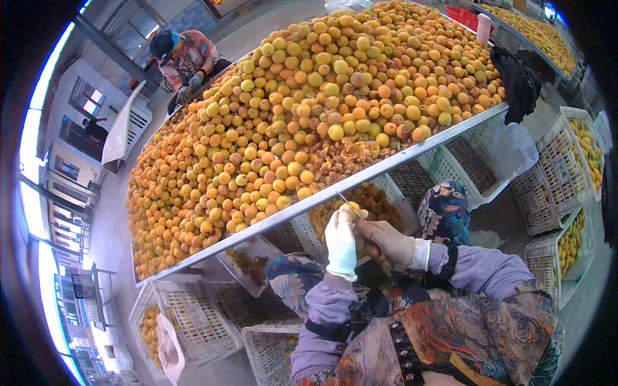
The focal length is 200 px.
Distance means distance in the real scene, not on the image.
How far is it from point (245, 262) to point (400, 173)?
0.91m

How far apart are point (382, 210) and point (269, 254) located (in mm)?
560

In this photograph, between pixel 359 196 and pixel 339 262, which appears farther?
pixel 359 196

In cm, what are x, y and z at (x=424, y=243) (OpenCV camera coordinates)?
(19.4, 8.4, 31.5)

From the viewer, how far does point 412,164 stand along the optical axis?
2.862 feet

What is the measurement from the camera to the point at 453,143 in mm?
808

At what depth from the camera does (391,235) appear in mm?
337

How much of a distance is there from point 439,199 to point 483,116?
0.32 m

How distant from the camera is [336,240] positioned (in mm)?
359

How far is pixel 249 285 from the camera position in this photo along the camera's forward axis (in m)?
0.86

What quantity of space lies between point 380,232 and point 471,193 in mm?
499

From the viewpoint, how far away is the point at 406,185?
0.87 meters

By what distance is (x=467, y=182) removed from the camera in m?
0.56

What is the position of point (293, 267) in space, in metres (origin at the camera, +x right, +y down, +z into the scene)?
(-0.056, 0.163, 0.437)

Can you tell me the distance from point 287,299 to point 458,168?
685mm

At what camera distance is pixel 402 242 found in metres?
0.33

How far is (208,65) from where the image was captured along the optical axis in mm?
893

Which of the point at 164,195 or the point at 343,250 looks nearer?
the point at 343,250

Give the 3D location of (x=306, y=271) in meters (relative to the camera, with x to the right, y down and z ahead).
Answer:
(-0.027, 0.172, 0.442)

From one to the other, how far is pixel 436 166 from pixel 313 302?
73.4cm
